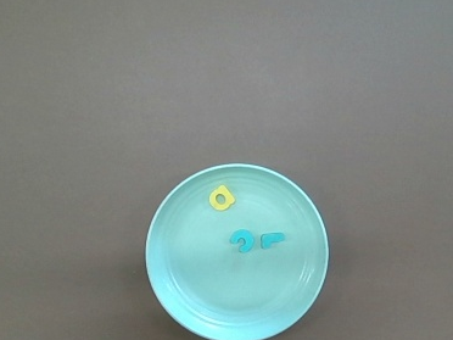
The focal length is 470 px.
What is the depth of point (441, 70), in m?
0.523
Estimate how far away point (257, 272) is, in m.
0.533
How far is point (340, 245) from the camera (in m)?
0.539
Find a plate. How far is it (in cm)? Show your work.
Pixel: (236, 269)
Opposite edges: (146, 253), (328, 253)
Apparent size = 328 - 146 = 182 px
Physical size ≈ 19.6 cm
Depth = focal length × physical size / apparent size = 470 × 19.6 / 182 = 50.6 cm
